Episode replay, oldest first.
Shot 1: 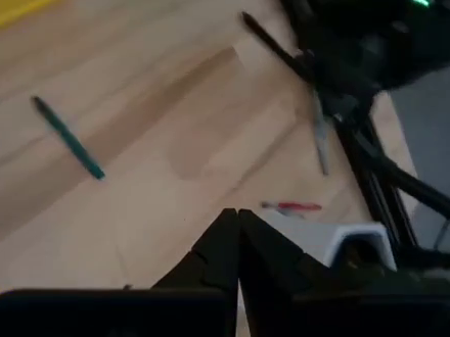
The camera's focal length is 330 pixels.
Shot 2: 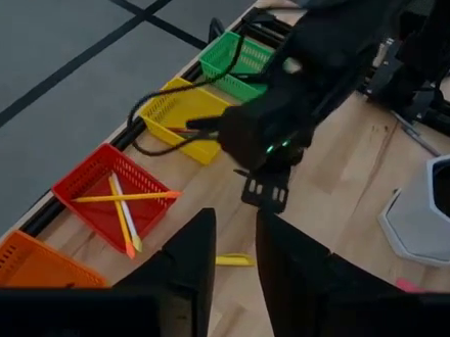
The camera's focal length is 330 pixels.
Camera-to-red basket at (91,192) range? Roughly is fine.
0.52m or so.
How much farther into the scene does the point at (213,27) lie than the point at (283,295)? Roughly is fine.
The point at (213,27) is 0.66m farther back.
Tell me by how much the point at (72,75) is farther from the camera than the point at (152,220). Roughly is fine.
Close to 1.22m.
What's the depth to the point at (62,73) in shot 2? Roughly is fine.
Close to 1.73m.
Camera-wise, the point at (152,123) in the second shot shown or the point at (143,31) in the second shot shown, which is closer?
The point at (152,123) in the second shot shown is nearer.
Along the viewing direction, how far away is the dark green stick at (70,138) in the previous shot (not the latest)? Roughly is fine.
About 0.28m from the camera.
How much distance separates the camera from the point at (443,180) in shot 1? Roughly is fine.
About 2.87m from the camera.
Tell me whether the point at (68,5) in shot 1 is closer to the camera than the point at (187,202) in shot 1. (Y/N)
Y
